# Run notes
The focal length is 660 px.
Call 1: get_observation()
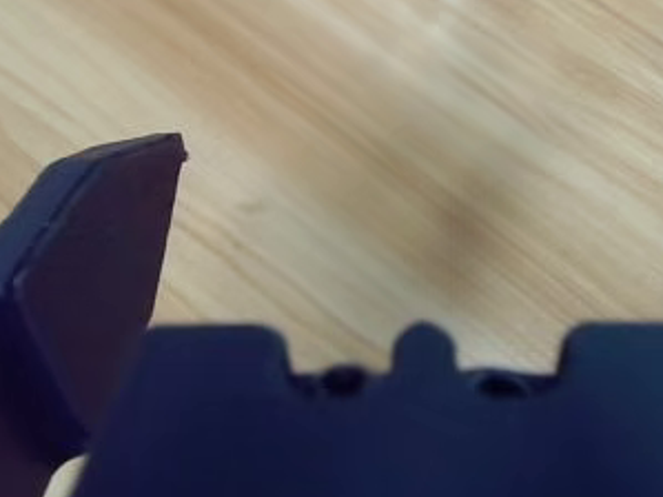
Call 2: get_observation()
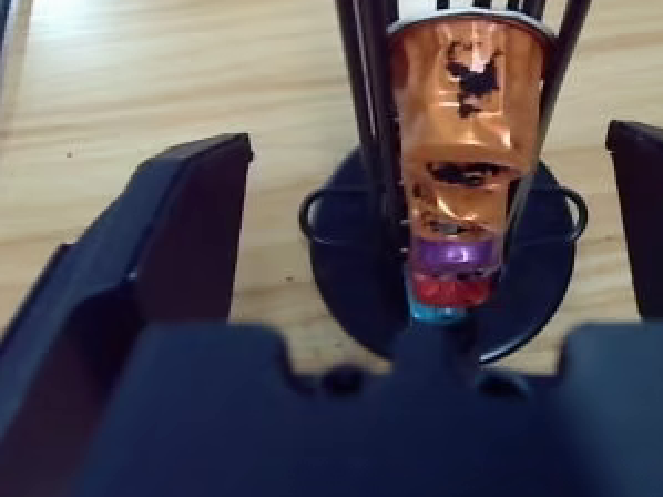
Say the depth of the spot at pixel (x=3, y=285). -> 29.8 centimetres
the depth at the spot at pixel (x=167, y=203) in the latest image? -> 9.5 centimetres
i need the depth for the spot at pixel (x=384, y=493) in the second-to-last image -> 4.9 centimetres
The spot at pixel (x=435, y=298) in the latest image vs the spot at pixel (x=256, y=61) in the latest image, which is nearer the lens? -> the spot at pixel (x=435, y=298) in the latest image
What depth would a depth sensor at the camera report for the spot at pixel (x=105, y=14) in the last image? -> 34.1 centimetres
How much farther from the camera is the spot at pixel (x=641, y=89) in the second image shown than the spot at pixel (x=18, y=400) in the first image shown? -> 20.6 centimetres
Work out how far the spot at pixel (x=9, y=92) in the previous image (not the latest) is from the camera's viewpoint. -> 36.5 centimetres
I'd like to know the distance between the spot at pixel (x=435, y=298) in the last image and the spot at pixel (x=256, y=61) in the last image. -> 17.4 centimetres
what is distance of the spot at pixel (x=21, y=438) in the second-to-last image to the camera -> 8.8 centimetres
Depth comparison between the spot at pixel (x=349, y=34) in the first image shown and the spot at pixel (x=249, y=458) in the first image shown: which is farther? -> the spot at pixel (x=349, y=34) in the first image shown
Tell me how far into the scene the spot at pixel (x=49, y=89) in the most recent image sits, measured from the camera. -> 32.8 centimetres
